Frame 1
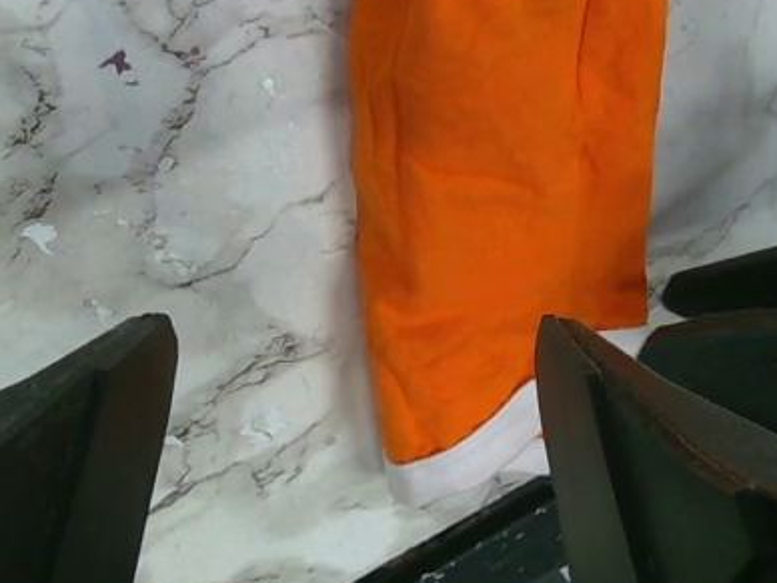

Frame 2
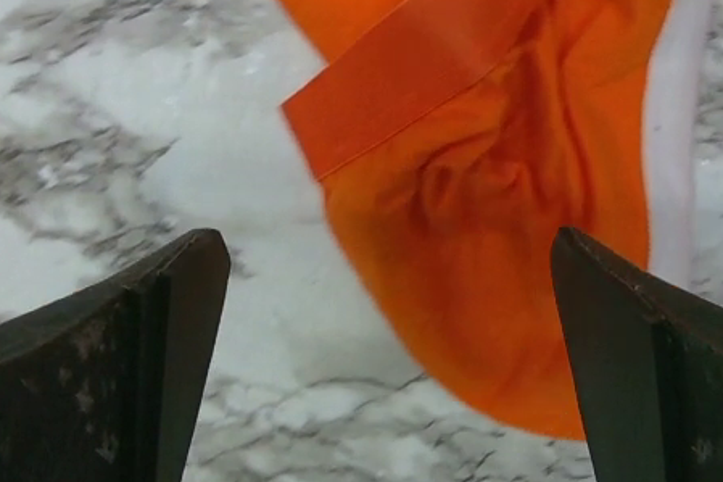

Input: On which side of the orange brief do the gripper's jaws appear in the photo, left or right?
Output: Left.
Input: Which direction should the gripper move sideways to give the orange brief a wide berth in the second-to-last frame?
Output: Left.
